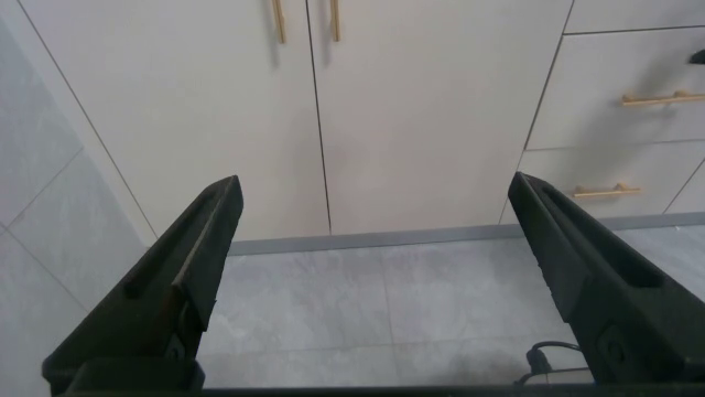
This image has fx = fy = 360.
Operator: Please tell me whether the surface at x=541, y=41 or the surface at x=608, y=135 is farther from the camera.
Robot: The surface at x=608, y=135
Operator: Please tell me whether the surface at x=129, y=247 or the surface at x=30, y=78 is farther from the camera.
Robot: The surface at x=129, y=247
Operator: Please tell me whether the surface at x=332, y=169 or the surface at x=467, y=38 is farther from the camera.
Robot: The surface at x=332, y=169
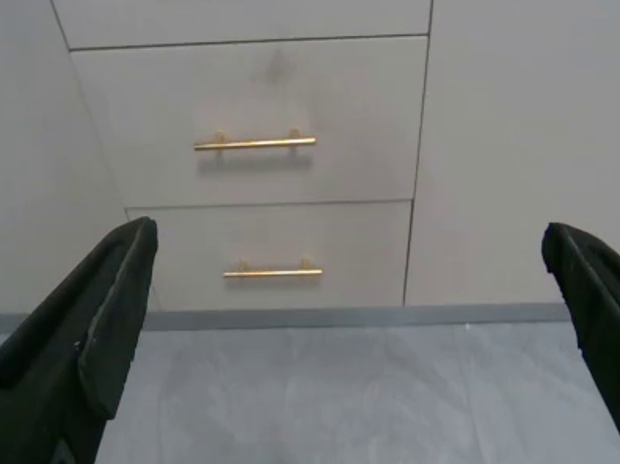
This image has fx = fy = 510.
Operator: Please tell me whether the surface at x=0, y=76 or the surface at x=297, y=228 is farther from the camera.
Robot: The surface at x=297, y=228
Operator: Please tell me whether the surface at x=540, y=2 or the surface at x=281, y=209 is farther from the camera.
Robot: The surface at x=281, y=209
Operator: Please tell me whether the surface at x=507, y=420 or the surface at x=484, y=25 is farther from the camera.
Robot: The surface at x=507, y=420
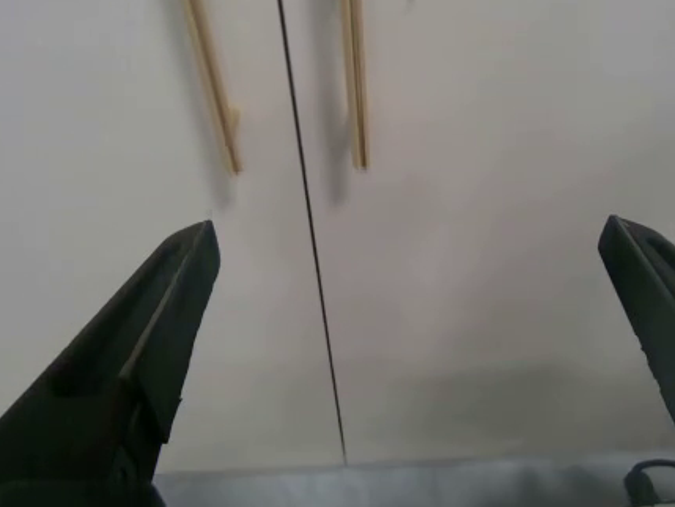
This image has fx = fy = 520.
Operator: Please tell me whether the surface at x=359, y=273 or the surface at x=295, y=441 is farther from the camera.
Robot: The surface at x=295, y=441
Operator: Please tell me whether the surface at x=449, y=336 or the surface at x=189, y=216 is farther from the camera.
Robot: The surface at x=449, y=336
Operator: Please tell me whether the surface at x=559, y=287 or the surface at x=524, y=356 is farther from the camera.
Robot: The surface at x=524, y=356
